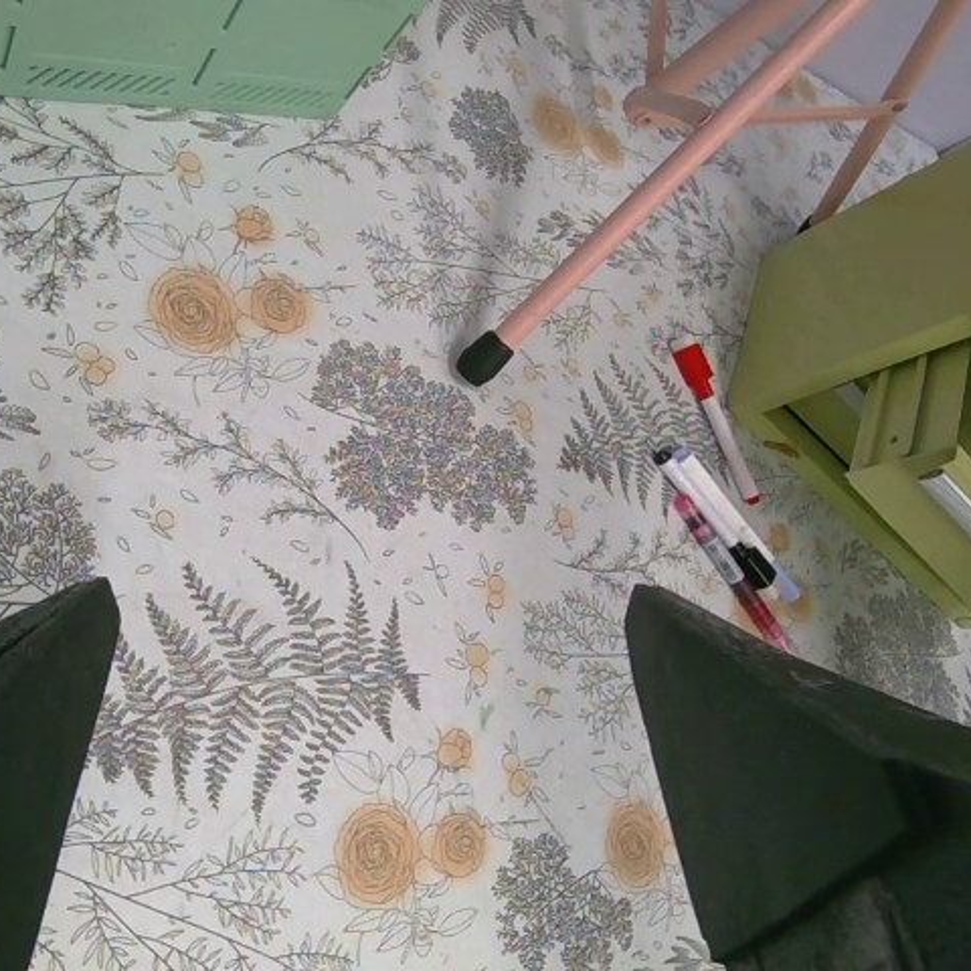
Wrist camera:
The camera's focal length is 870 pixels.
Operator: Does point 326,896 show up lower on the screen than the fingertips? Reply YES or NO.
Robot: YES
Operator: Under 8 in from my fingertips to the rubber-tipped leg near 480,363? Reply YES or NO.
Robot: NO
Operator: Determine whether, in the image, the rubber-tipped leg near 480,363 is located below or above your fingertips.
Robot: above
